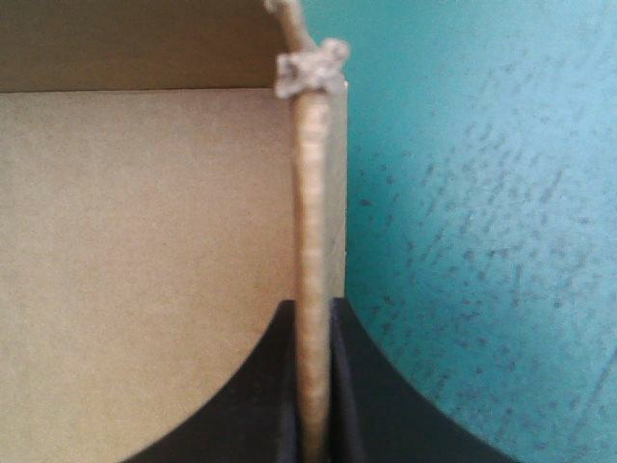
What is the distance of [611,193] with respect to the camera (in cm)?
19.2

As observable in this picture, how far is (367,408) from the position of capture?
73 mm

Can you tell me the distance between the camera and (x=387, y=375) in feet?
0.277

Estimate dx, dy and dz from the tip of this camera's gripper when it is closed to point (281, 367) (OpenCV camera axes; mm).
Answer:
(-6, -4, -36)

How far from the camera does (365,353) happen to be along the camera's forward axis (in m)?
0.091

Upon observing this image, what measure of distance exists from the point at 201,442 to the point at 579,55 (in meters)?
0.213

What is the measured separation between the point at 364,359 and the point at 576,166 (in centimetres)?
15.5

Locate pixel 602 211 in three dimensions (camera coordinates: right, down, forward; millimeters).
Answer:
(118, 1, 193)

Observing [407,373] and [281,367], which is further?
[407,373]

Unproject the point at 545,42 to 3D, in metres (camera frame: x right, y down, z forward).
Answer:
(0.103, -0.072, 0.209)

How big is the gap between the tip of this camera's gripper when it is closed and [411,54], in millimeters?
158

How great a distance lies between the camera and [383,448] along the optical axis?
6.2 cm

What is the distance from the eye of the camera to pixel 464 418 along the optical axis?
0.200 meters

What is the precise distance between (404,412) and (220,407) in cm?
2.8

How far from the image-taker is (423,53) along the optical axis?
0.227 m

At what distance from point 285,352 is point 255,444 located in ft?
0.094

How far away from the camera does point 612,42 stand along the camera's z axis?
200 millimetres

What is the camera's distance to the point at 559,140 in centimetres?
20.2

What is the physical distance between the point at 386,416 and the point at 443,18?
0.665 feet

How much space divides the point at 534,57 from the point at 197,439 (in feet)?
0.684

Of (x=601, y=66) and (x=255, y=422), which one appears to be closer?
(x=255, y=422)

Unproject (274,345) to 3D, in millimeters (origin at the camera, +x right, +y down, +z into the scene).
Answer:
(-7, 27, 94)

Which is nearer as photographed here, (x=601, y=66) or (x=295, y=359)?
(x=295, y=359)

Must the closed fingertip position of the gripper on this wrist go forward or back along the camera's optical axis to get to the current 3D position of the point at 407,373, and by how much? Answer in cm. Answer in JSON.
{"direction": "forward", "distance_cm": 8.8}
